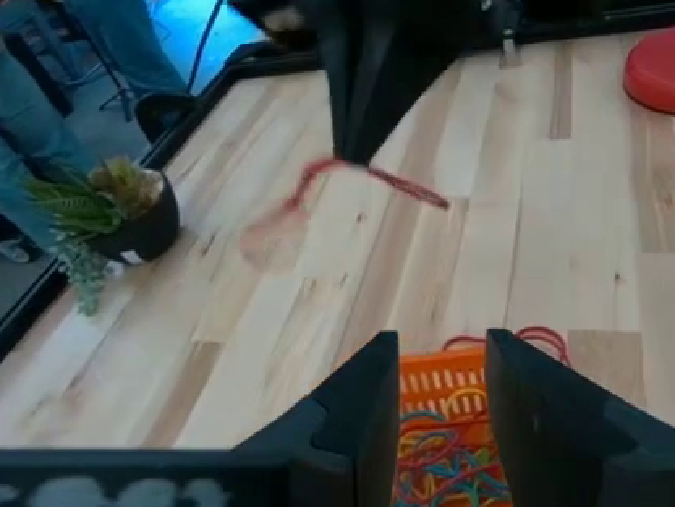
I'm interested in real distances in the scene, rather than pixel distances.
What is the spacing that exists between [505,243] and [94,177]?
36.7 cm

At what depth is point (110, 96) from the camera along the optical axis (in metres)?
3.620

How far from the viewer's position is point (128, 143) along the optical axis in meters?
3.047

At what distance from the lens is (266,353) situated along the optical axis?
1.369ft

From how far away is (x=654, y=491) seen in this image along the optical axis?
0.047 m

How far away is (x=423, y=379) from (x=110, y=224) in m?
0.337

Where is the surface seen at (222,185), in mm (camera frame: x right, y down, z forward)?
(-129, -78, 621)

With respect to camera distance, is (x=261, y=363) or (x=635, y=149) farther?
(x=635, y=149)

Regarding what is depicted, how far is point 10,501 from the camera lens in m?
0.038

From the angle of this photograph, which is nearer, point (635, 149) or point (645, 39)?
point (635, 149)

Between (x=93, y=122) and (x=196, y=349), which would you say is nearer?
(x=196, y=349)

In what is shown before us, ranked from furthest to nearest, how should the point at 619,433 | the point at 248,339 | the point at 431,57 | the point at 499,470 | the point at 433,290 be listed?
the point at 248,339 > the point at 433,290 > the point at 499,470 > the point at 431,57 > the point at 619,433

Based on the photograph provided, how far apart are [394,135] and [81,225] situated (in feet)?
1.061

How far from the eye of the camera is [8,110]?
1325 mm

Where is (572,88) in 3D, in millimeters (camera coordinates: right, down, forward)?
(257, -181, 550)

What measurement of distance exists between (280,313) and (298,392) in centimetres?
8.3

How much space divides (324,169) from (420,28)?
0.359m

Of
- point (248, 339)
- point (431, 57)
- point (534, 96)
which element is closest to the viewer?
point (431, 57)

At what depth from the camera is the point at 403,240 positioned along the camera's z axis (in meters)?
0.461

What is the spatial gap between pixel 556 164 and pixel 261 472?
0.490 metres

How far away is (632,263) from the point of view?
1.198ft

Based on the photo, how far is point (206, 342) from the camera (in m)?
0.447

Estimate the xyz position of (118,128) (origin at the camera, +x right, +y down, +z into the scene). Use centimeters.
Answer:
(-125.8, -72.4, 321.7)
